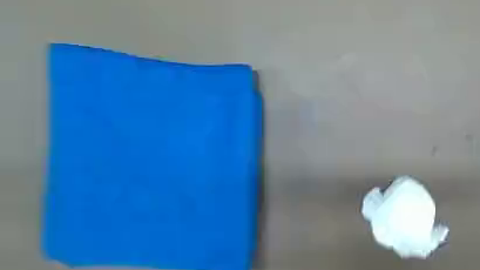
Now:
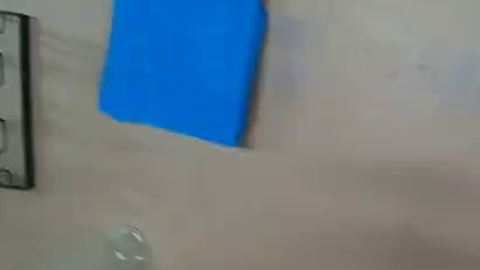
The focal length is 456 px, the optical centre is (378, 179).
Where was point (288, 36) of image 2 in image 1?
[291, 122]
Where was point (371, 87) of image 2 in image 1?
[406, 168]
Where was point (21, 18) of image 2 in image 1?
out of view
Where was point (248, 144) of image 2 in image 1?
[261, 267]
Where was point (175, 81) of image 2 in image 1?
[151, 203]
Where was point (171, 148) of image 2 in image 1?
out of view
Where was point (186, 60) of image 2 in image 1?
[162, 173]
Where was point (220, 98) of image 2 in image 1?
[216, 215]
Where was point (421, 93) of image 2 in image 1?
[469, 166]
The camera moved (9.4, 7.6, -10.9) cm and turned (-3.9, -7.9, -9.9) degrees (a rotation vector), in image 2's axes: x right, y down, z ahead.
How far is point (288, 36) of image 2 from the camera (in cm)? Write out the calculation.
In image 1: (291, 122)
Lens distortion: small
Corrected for the turn = (291, 122) rotated by (3.9, 7.9, 9.9) degrees = (368, 83)
Parallax in x = 368 - 288 = 80 px
Pixels from centre = 368 - 378 = -10 px
Depth = (focal length · move right - pixels from centre · move ahead) / parallax = (456 · 9.4 - (-10) · (-10.9)) / 80 = (4286.4 - 109) / 80 = 4177.4 / 80 = 52.2 cm
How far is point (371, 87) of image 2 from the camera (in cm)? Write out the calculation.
In image 1: (406, 168)
Lens distortion: small
Corrected for the turn = (406, 168) rotated by (3.9, 7.9, 9.9) degrees = (474, 147)
Parallax in x = 474 - 371 = 103 px
Pixels from centre = 474 - 378 = 96 px
Depth = (focal length · move right - pixels from centre · move ahead) / parallax = (456 · 9.4 - 96 · (-10.9)) / 103 = (4286.4 - (-1046.4)) / 103 = 5332.8 / 103 = 51.8 cm
